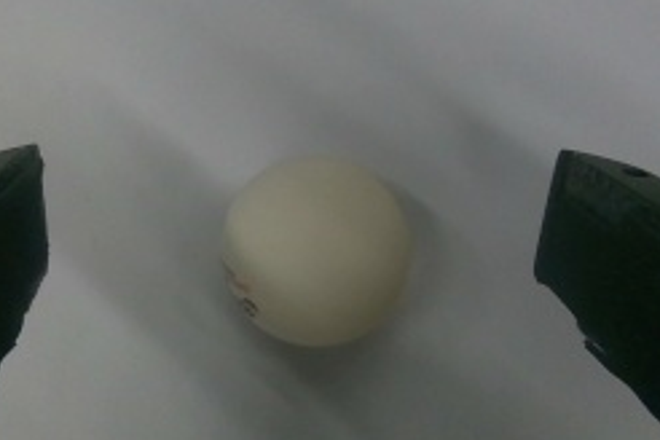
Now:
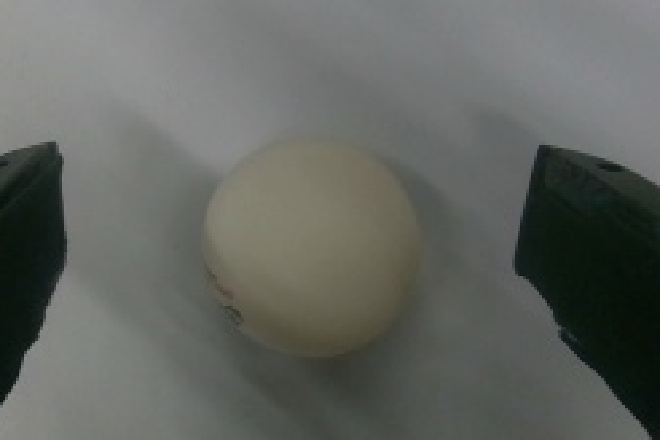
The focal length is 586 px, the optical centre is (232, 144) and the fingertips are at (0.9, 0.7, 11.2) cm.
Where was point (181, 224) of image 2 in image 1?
[194, 227]
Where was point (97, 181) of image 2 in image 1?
[110, 186]
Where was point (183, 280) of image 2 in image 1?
[197, 278]
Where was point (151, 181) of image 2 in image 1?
[166, 190]
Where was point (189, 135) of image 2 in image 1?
[201, 151]
